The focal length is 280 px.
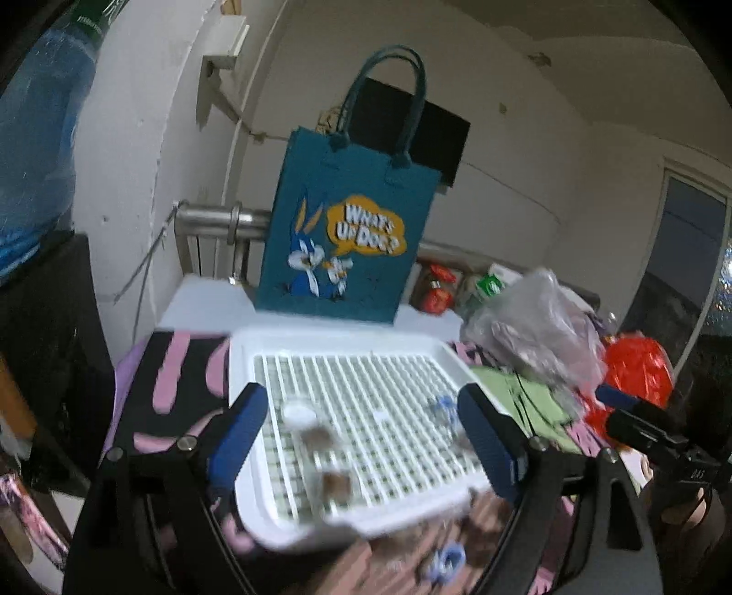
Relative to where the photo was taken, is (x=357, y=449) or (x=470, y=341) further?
(x=470, y=341)

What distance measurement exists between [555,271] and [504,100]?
1648mm

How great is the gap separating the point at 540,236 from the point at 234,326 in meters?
2.665

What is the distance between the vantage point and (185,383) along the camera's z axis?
0.848 feet

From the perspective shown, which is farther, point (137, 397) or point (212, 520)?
point (137, 397)

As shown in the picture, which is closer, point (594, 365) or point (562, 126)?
point (594, 365)

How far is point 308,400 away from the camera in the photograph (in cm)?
29.0

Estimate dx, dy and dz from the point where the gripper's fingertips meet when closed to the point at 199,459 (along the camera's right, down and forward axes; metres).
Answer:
(-0.044, 0.006, -0.071)

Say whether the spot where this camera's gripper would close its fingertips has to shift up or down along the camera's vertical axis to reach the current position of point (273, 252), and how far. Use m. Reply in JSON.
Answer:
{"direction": "up", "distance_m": 0.122}

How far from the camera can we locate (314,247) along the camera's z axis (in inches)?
17.39

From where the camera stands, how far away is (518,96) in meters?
1.429

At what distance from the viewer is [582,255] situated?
1.974 metres

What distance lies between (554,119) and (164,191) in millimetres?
2761

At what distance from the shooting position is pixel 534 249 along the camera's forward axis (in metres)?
2.211

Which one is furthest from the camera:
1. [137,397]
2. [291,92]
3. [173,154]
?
[291,92]

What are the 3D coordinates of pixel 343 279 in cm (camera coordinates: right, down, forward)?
(-3.2, -5.1, 48.3)

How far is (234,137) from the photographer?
767 millimetres

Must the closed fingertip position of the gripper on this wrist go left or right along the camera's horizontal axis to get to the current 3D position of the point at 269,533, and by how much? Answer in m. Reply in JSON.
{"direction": "left", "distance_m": 0.061}

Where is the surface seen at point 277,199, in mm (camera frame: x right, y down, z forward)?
(-124, -160, 374)

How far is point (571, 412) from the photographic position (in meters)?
0.385

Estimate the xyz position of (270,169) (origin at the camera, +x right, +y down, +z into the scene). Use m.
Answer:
(-0.507, -0.766, 1.348)

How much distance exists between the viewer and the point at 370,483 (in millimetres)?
216

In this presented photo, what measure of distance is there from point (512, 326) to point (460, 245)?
5.239 feet

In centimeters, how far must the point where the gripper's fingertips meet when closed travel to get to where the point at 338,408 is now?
17.8

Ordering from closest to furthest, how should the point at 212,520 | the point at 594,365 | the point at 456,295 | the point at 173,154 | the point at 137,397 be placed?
the point at 212,520, the point at 137,397, the point at 173,154, the point at 594,365, the point at 456,295

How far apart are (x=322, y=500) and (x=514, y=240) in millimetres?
2427

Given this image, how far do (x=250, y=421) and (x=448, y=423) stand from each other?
283 millimetres
